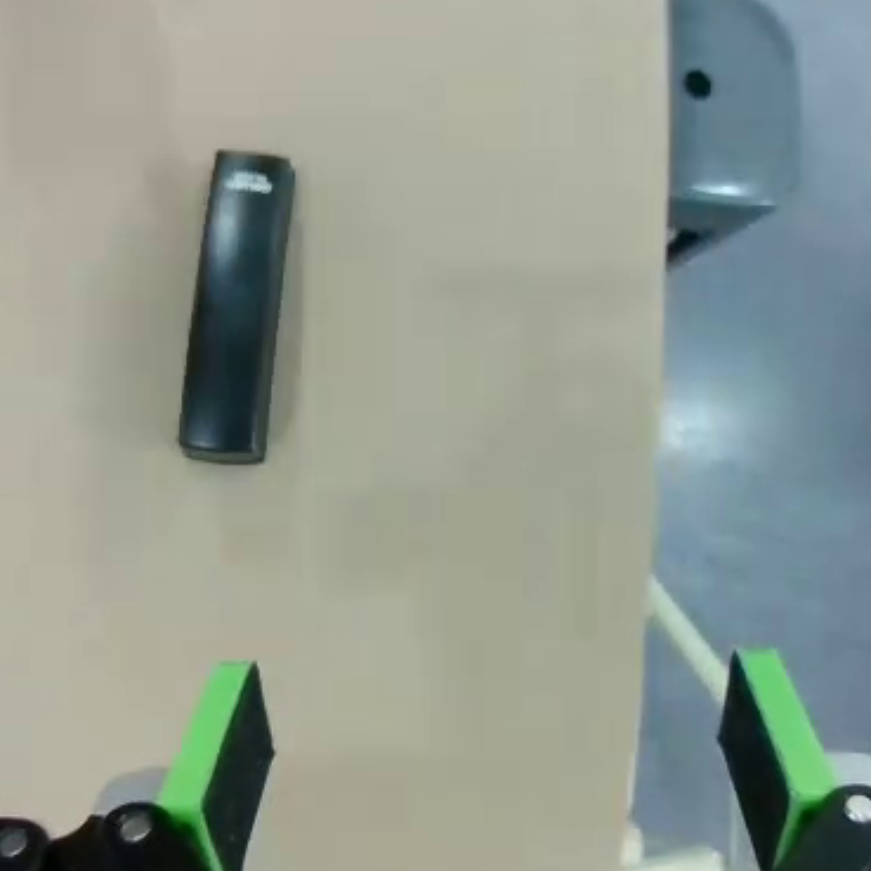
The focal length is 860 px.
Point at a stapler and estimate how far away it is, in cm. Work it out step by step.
Position in the image: (239, 308)
Edge pixels: (194, 303), (279, 313)
Apparent size = √((279 - 194)² + (313 - 303)²) = 86 px
True size ≈ 3.0 cm
Depth = focal length · true size / apparent size = 860 · 3.0 / 86 = 30.0 cm
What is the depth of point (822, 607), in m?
1.38
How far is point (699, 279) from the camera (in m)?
1.28
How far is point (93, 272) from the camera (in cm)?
31.4
